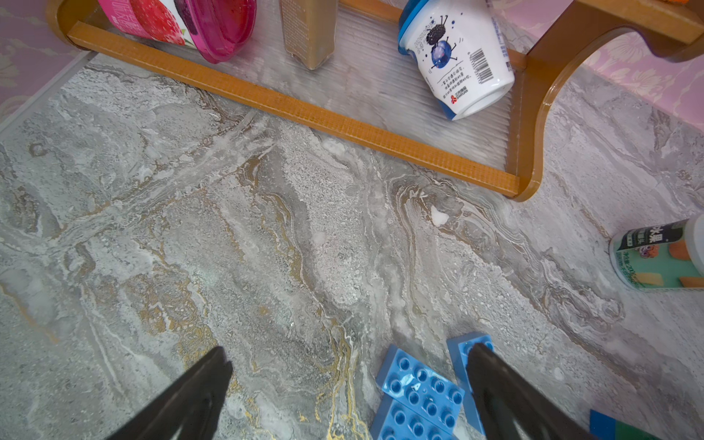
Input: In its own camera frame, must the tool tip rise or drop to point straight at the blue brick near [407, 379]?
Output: down
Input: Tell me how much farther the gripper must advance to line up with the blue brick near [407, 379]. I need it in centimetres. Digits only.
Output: 6
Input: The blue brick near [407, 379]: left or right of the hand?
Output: right
